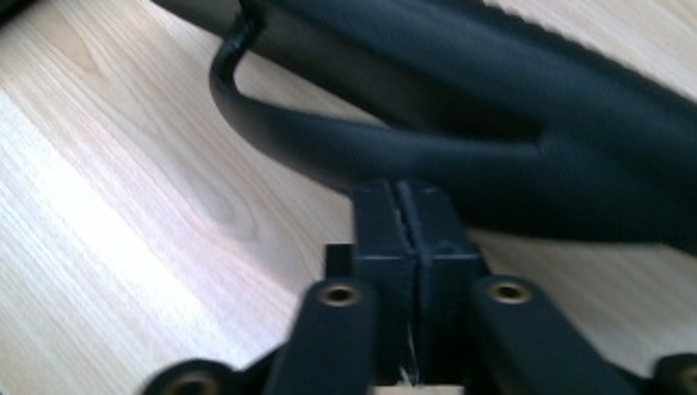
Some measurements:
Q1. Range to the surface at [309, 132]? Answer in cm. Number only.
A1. 13.6

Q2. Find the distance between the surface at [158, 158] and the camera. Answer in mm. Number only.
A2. 221

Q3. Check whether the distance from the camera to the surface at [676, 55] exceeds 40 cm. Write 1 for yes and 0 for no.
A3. 0

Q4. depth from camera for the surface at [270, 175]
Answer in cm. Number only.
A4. 21.6

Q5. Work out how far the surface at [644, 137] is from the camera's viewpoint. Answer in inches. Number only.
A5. 4.3

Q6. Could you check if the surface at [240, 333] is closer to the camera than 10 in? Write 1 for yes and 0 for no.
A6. 1

